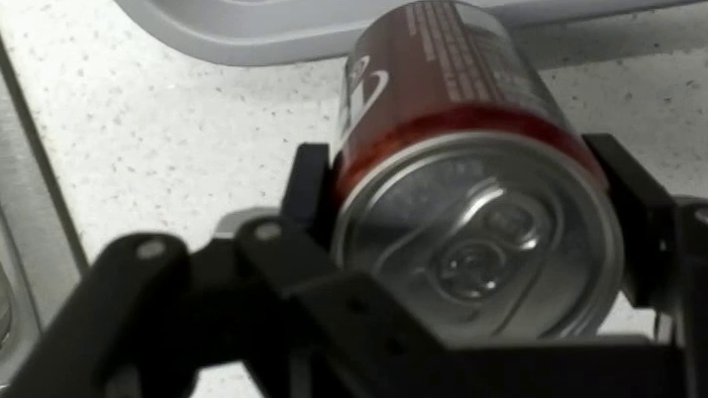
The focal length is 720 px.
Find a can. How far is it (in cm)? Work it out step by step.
Location: (478, 229)
Endpoints: (336, 172), (602, 172)
Span in the image = 602 − 336 = 266 px
Physical span ≈ 5.0 cm
Distance = focal length × physical span / span in the image = 720 × 5.0 / 266 = 13.5 cm
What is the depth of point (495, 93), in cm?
14.2
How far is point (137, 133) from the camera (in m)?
0.31
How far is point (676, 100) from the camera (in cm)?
27.5
